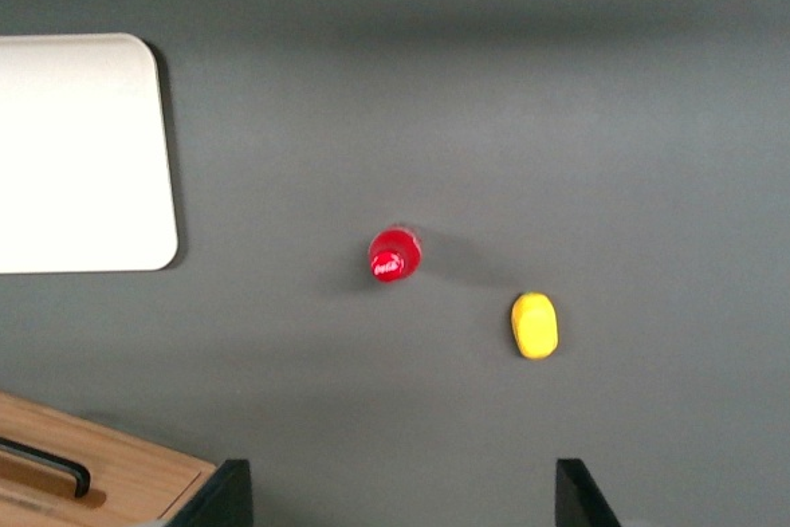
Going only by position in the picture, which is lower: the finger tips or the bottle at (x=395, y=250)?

the finger tips

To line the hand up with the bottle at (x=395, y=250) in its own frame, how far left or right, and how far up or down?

left 23 mm / up 51 mm

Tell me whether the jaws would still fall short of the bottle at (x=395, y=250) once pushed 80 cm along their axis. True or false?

false

